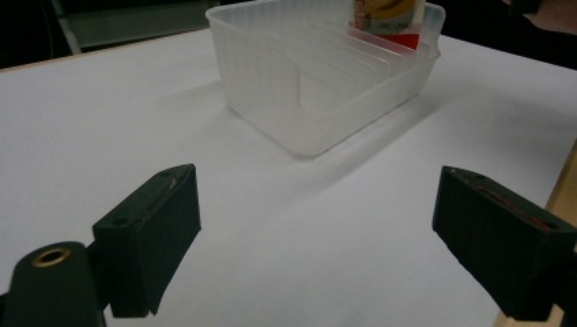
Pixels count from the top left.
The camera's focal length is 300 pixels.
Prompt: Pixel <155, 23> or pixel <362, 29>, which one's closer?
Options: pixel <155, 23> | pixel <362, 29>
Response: pixel <362, 29>

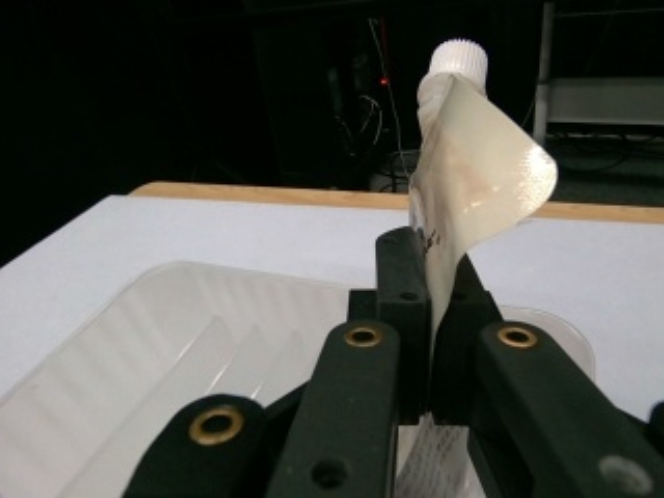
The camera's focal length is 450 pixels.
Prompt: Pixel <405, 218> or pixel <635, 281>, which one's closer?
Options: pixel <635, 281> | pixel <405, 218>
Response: pixel <635, 281>

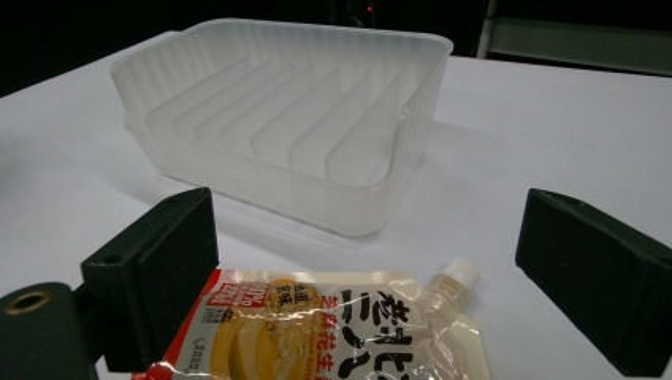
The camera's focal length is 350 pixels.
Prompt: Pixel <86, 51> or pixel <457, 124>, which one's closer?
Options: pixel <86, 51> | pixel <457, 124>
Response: pixel <457, 124>

